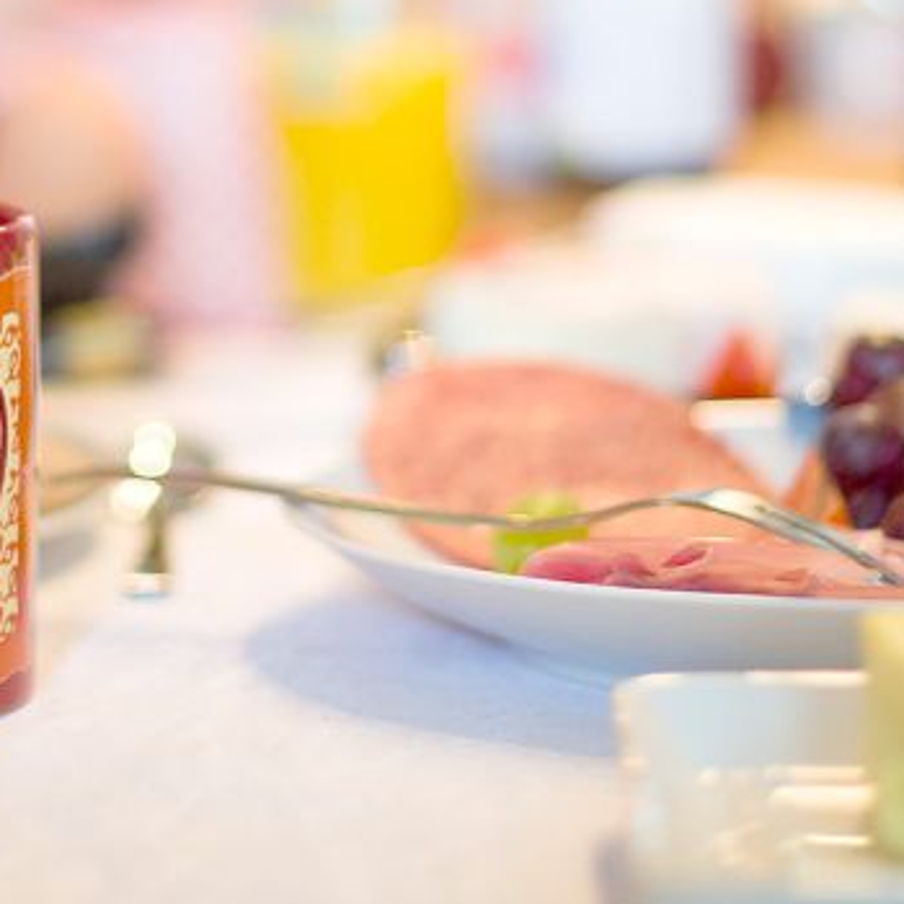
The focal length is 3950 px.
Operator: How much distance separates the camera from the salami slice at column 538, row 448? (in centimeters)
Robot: Somewhere near 90.3 centimeters.
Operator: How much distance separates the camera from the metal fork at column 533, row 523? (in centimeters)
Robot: Somewhere near 83.6 centimeters.
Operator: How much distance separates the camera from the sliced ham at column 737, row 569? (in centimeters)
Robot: Somewhere near 79.7 centimeters.
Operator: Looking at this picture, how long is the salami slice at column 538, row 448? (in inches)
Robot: My estimate is 3.6 inches.
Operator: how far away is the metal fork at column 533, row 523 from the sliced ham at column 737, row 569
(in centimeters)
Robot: It's about 5.4 centimeters.
